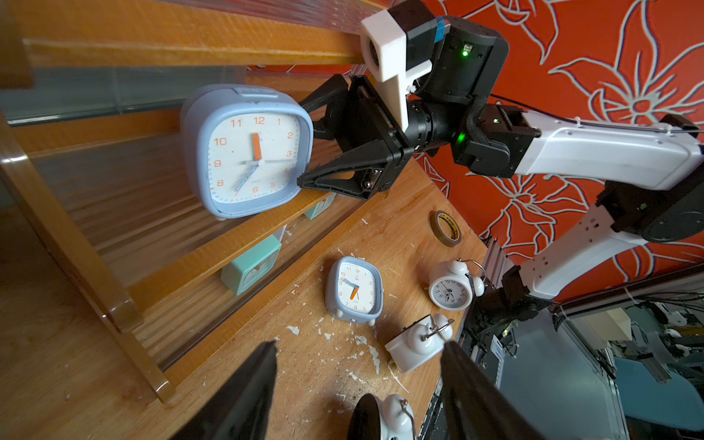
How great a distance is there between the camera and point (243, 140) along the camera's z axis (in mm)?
176

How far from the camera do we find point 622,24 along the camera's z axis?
0.51 m

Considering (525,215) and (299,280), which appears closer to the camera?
(299,280)

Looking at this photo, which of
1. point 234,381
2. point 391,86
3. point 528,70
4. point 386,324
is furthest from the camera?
point 528,70

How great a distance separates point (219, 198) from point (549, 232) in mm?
881

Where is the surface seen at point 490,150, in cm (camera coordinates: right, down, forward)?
(14.0, -6.1, 25.7)

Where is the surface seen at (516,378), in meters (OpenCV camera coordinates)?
(0.353, 0.340, 0.540)

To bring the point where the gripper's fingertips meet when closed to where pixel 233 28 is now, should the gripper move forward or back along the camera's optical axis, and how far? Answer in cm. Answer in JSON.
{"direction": "forward", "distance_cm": 1.8}

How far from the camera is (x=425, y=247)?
1.984ft

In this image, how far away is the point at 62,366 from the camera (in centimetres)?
22.1

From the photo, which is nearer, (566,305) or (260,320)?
(260,320)

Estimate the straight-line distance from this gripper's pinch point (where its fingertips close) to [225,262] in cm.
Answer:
14.0

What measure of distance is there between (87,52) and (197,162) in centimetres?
9.2

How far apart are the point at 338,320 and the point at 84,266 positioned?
12.17 inches

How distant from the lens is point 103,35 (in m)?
0.08

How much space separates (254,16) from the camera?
0.13 meters

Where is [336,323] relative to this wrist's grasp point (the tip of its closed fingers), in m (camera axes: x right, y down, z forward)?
(-0.030, 0.110, 0.287)

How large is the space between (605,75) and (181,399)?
3.030ft

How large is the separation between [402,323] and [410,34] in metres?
0.42

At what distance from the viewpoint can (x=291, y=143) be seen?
208 mm

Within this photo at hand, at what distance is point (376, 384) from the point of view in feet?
1.20

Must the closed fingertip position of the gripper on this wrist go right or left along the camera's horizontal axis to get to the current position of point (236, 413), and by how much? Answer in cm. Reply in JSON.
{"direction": "left", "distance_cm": 3.2}

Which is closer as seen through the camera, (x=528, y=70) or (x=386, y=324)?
(x=386, y=324)

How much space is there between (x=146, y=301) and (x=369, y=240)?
39.3 cm

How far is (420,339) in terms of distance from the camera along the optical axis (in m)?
0.33

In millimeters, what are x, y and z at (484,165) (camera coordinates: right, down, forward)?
(142, -49, 272)

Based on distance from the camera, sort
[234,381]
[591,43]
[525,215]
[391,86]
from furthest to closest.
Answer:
[525,215] → [591,43] → [391,86] → [234,381]
